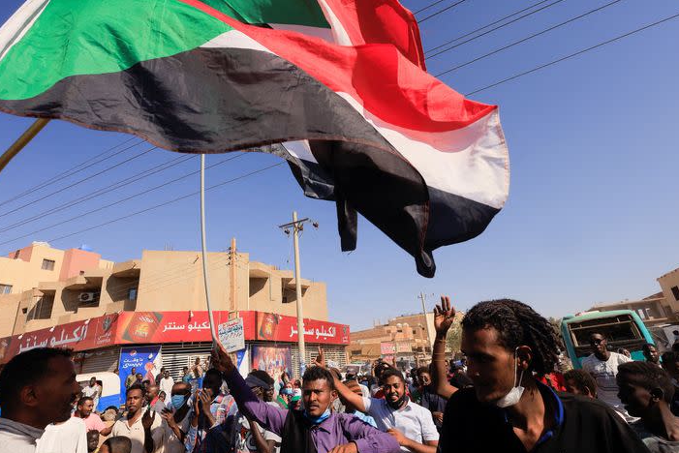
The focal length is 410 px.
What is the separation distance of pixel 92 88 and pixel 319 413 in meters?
2.96

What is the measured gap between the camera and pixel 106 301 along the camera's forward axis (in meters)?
28.2

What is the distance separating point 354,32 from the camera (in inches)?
162

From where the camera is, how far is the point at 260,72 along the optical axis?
285cm

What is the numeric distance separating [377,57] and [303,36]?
681mm

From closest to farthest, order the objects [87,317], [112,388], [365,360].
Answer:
[112,388] → [87,317] → [365,360]

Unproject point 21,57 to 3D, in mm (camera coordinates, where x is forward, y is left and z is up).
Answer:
(2700, 2118, 1127)

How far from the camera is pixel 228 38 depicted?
2.94 meters

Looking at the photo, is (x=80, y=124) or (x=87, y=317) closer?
(x=80, y=124)

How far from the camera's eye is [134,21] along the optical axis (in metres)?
2.89

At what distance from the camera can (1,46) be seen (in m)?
2.65

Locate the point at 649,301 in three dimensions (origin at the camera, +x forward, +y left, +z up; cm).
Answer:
(5576, -4186, -1014)

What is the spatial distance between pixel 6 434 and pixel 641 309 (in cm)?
7201

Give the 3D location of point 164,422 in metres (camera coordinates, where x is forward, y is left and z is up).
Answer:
(5.67, 2.44, -2.73)

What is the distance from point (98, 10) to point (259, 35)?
1.13m

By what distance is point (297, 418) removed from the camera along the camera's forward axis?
3.42 meters

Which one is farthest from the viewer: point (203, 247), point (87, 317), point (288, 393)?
point (87, 317)

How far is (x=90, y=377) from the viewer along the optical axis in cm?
1629

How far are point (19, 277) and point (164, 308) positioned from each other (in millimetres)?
22595

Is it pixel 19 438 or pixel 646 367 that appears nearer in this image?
pixel 19 438

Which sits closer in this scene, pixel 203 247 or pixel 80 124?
pixel 80 124

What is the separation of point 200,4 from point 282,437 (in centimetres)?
350

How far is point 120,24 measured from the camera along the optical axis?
2.86 metres
